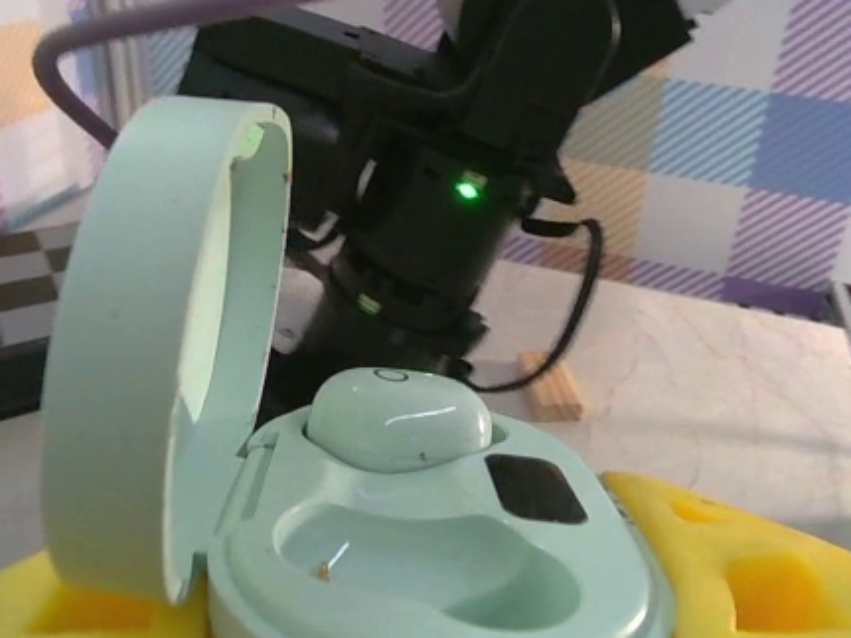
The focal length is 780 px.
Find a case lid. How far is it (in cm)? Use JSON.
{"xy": [160, 352], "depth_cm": 5.2}
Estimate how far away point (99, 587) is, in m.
0.058
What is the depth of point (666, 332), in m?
0.607
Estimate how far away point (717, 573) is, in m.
0.066
